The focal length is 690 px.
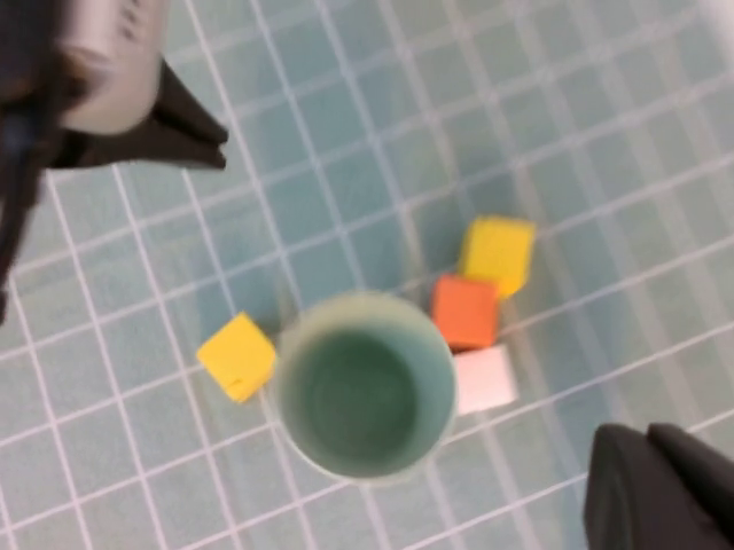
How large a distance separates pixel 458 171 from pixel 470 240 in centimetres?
6.2

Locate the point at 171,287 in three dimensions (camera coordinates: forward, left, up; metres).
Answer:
(0.423, 0.114, -0.002)

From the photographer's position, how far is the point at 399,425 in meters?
0.392

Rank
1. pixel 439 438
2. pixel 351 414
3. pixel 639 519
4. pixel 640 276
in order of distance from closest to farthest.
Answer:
pixel 639 519 → pixel 439 438 → pixel 351 414 → pixel 640 276

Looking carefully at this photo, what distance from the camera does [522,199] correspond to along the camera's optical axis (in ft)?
1.470

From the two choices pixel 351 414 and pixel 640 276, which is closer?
pixel 351 414

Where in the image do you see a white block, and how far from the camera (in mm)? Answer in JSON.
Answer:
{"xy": [484, 379], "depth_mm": 395}

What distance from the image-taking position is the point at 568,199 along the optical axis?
1.475ft

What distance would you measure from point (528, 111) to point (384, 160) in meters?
0.101

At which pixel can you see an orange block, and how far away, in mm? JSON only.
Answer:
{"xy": [466, 312], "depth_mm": 392}

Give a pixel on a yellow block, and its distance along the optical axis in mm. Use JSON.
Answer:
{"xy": [498, 253], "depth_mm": 404}

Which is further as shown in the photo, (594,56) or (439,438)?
(594,56)

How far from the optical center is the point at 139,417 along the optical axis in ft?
1.340

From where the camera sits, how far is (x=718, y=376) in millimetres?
432

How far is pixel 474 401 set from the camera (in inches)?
15.47

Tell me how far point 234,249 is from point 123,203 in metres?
0.075

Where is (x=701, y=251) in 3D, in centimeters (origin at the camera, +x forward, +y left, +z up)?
(44.8, -22.0, 2.1)

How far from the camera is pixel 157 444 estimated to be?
15.98 inches

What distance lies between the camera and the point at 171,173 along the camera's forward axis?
43.7cm

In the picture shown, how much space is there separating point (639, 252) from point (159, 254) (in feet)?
0.991
